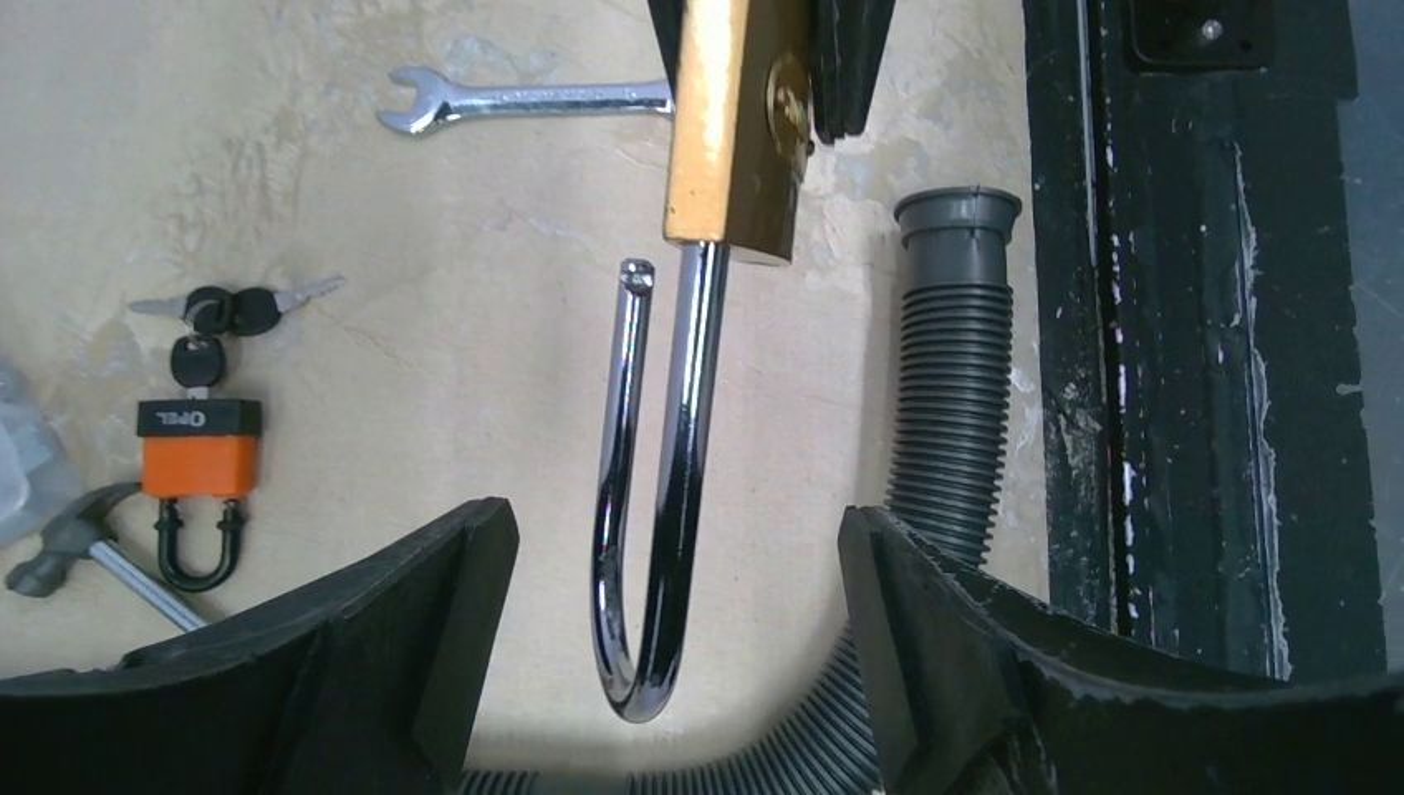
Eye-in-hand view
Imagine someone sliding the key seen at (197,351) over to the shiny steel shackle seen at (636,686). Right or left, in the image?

right

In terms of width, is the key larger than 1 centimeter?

yes

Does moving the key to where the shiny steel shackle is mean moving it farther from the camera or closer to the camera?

closer

